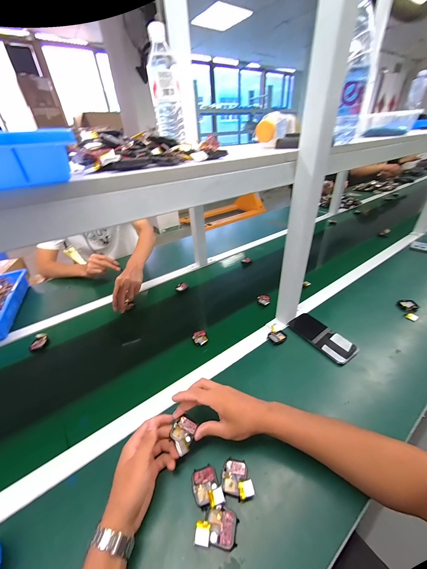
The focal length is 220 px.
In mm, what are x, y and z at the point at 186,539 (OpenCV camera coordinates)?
(-37, 342, 294)

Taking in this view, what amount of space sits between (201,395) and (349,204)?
140.0 centimetres

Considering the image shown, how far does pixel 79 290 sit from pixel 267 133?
81.1cm

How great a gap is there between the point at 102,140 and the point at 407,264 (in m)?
1.076

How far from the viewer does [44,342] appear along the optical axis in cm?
58.8

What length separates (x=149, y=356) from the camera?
105.3 cm

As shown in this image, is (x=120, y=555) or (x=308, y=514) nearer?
(x=120, y=555)

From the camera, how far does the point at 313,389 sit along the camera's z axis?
19.63 inches

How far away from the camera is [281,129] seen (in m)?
0.543

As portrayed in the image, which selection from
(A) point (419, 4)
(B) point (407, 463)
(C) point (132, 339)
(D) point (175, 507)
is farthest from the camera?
(A) point (419, 4)

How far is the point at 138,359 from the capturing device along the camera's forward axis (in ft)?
3.403

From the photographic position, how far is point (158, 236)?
2.749 metres

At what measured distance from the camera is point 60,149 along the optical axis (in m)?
0.212

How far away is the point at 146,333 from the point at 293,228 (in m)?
0.834

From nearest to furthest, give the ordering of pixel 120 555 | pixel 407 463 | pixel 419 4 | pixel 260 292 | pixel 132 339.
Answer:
pixel 120 555
pixel 407 463
pixel 260 292
pixel 132 339
pixel 419 4

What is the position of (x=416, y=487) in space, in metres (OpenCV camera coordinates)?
(0.256, 0.256, 0.276)

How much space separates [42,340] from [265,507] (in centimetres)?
63.1

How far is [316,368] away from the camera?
50.7cm

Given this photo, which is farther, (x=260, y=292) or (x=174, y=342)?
(x=174, y=342)

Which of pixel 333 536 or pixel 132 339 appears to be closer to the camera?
pixel 333 536

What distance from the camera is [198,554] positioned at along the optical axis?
0.927 ft

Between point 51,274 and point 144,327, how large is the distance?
0.433m

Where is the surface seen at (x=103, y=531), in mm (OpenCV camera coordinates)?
(-131, 295, 262)
